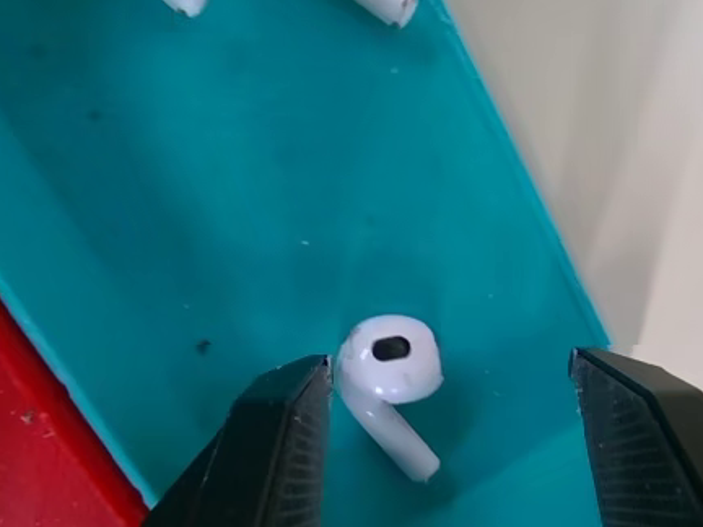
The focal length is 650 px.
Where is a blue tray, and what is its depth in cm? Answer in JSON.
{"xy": [231, 173], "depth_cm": 10.6}
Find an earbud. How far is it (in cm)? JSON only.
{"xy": [388, 386], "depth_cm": 10.6}
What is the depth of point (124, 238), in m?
0.102
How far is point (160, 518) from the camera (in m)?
0.066
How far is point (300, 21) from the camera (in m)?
0.105
